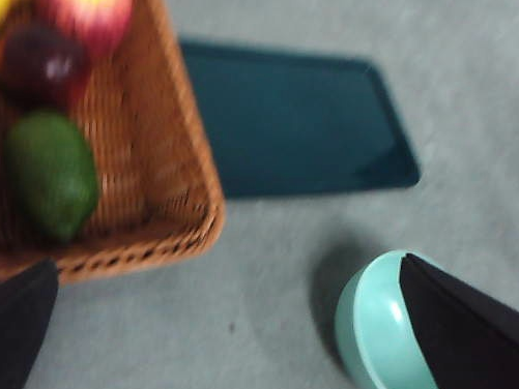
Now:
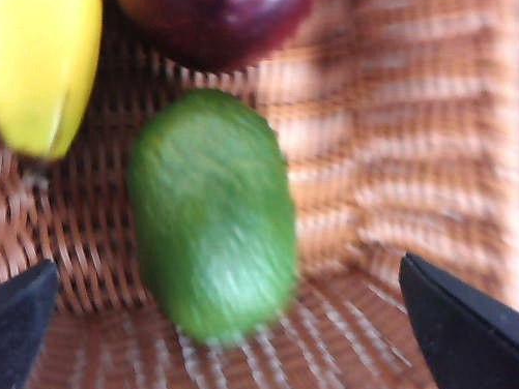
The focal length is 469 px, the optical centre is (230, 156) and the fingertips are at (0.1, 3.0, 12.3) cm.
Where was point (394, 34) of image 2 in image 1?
[140, 101]
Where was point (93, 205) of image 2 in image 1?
out of view
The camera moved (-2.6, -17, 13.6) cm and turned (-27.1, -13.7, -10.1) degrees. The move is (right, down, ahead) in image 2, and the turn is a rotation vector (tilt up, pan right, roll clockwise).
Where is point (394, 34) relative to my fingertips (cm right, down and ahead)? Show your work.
Match in image 1: (140, 101)
Lens distortion: small
Without the rotation = (140, 101) rotated by (27.1, 13.7, 10.1) degrees = (284, -163)
Disparity in y = -163 − 34 = -197 px
Pixels from centre = -163 − 156 = -319 px
Depth = (focal length × move down − pixels from centre × move ahead) ÷ disparity = (469 × (-17) − (-319) × 13.6) ÷ (-197) = (-7973 − (-4338.4)) ÷ (-197) = -3634.6 ÷ (-197) = 18.4 cm
Right of the camera = (x − centre x) × depth ÷ focal length = (394 − 230) × 18.4 ÷ 469 = 6.4 cm
Down from the camera = (y − centre y) × depth ÷ focal length = (34 − 156) × 18.4 ÷ 469 = -4.8 cm
Offset = (right, down, depth) − fingertips = (6.4, -4.8, 18.4) − (0.1, 3.0, 12.3) = (6.3, -7.8, 6.1) cm
If I closed now, would that point be between the fingertips? no
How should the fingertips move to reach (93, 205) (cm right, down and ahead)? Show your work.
Match in image 1: out of view, so can't triangulate
Depth by eye ≈ 17.9 cm
Right of the camera = (x − centre x) × depth ÷ focal length = (93 − 230) × 17.9 ÷ 469 = -5.2 cm
Down from the camera = (y − centre y) × depth ÷ focal length = (205 − 156) × 17.9 ÷ 469 = 1.9 cm
Offset = (right, down, depth) − fingertips = (-5.2, 1.9, 17.9) − (0.1, 3.0, 12.3) = (-5.3, -1.1, 5.6) cm
If I closed now, would that point be between the fingertips? no
